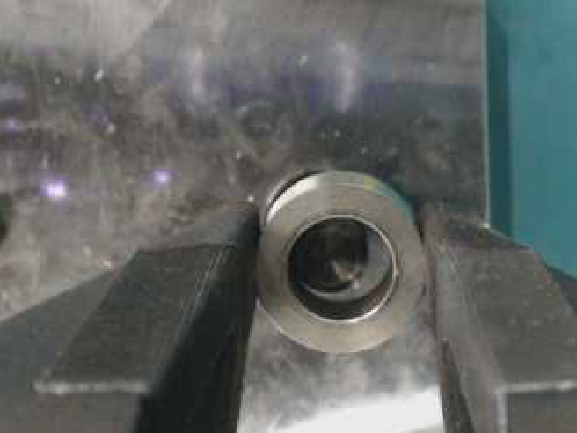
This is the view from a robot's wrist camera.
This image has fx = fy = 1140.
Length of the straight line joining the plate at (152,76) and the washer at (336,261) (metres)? Best guess: 0.07 metres.
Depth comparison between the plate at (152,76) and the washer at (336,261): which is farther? My answer is the plate.
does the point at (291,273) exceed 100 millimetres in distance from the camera yes
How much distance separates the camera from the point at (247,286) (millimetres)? That's 143 millimetres.
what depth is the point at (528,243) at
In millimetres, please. Roughly 252 millimetres from the viewpoint.
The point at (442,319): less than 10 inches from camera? yes
